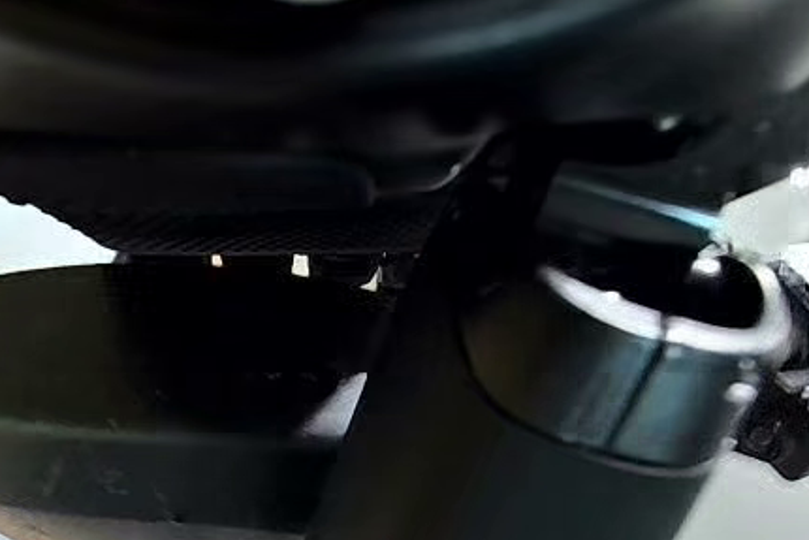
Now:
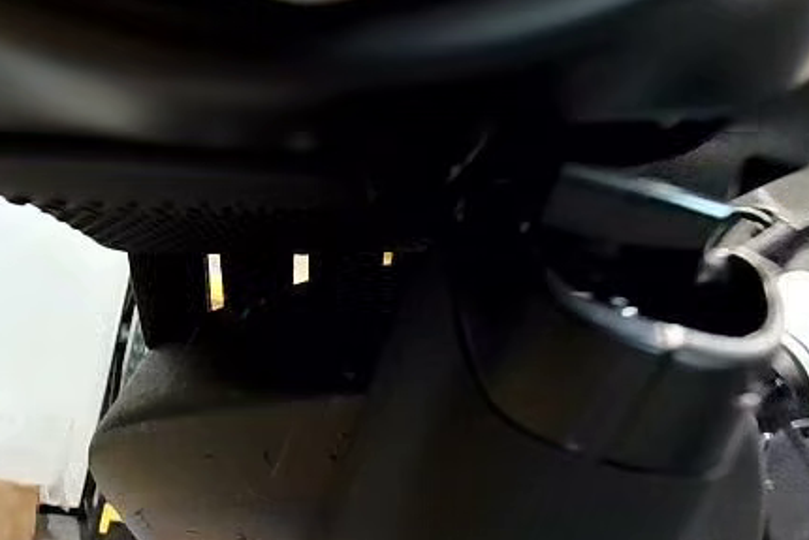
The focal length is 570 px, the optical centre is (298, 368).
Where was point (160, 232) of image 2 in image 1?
on the gripper
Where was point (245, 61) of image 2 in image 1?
on the gripper
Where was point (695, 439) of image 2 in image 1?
on the gripper
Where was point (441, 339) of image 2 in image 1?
on the gripper
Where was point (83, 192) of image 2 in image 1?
on the gripper
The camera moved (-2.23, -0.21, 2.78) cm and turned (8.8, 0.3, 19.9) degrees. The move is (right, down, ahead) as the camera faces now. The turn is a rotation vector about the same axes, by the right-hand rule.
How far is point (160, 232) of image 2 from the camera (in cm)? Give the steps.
Same point in image 1: it moves with the camera, so can't triangulate
Depth by eye ~ 8.2 cm
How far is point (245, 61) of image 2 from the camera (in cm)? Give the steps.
Same point in image 1: it moves with the camera, so can't triangulate
Depth by eye ~ 4.8 cm
